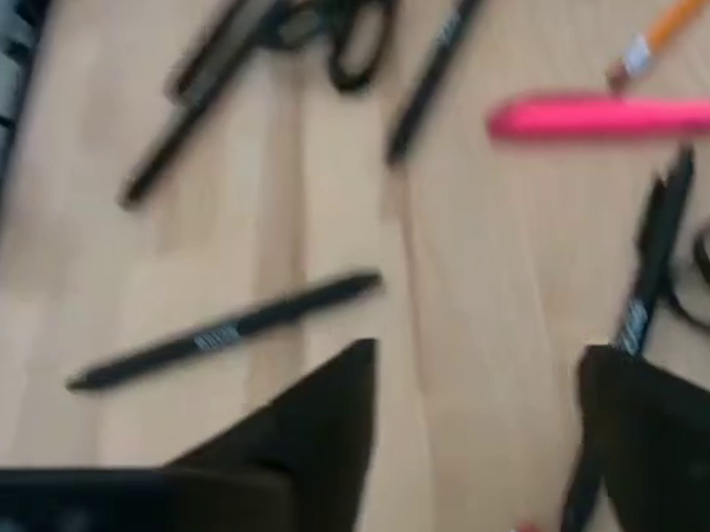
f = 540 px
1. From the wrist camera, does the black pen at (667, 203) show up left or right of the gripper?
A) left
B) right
B) right
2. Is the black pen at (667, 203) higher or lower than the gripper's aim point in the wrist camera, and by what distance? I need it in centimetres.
1.0 cm up
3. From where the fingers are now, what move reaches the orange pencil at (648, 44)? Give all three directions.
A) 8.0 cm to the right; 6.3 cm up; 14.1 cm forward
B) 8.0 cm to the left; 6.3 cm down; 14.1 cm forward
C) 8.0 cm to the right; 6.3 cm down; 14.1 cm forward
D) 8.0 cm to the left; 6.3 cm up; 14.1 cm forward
A) 8.0 cm to the right; 6.3 cm up; 14.1 cm forward
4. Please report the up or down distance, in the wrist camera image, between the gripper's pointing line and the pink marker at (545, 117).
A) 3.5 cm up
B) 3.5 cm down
A) 3.5 cm up
